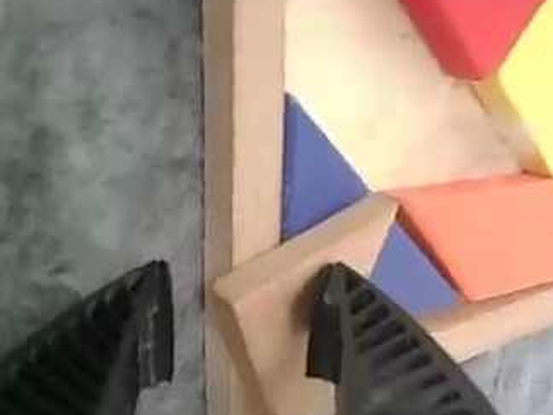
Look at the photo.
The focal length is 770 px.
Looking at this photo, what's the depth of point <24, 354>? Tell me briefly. Measured from the camera, point <24, 354> is 9.6 cm away.
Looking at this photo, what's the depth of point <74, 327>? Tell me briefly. Measured from the camera, point <74, 327> is 10.3 cm away.
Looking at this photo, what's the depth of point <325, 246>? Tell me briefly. Measured from the camera, point <325, 246> is 13.0 cm away.
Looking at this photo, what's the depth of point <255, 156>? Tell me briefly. Measured from the camera, point <255, 156> is 12.1 cm away.
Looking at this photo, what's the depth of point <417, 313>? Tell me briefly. Measured from the camera, point <417, 313> is 15.7 cm away.
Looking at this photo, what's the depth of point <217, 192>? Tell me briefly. Measured from the camera, point <217, 192> is 12.3 cm away.
